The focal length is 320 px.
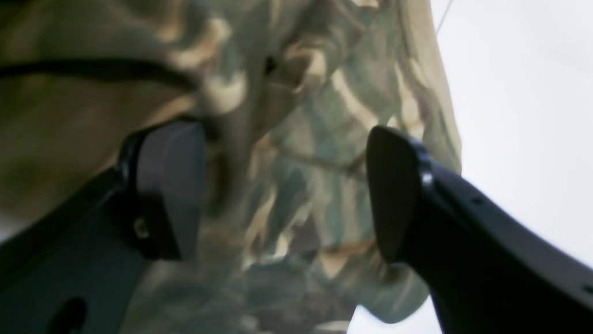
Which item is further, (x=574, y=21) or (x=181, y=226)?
(x=574, y=21)

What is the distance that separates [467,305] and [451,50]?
191mm

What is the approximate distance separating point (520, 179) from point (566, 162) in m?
0.041

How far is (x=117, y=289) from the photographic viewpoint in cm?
7.4

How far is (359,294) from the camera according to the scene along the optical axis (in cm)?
18.4

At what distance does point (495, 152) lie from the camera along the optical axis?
0.224m

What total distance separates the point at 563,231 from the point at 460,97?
13.2 centimetres

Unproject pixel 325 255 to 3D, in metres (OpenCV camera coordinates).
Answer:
(0.014, 0.045, 0.160)

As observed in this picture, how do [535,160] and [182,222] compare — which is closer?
[182,222]

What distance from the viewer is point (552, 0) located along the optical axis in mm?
228

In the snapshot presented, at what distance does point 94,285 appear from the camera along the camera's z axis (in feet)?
0.217

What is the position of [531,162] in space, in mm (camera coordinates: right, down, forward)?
(166, -3, 231)

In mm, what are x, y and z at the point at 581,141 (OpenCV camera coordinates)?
(209, -18, 240)

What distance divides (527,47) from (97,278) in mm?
279

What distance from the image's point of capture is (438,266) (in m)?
0.075

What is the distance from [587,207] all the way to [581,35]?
12.6 centimetres

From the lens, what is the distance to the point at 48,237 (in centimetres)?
5.8

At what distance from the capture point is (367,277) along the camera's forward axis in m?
0.177

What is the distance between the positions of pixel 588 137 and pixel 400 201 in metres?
0.245

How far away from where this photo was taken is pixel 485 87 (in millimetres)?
220
